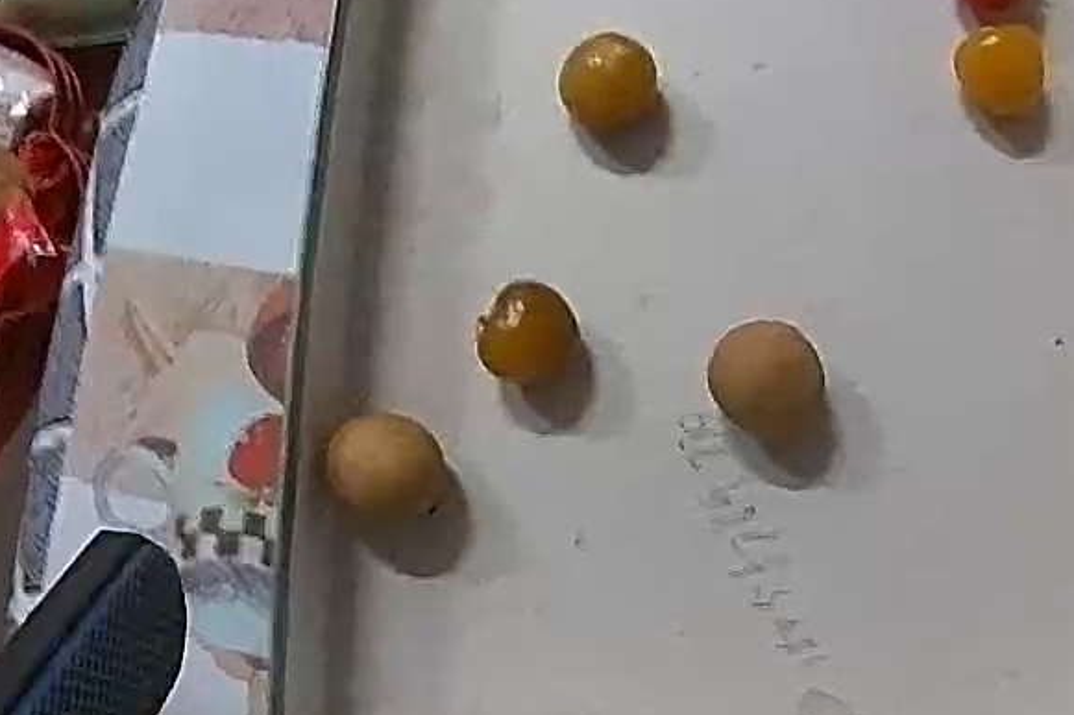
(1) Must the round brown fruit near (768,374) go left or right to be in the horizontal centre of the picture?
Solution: left
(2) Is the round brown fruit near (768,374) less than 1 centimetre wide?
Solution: No.
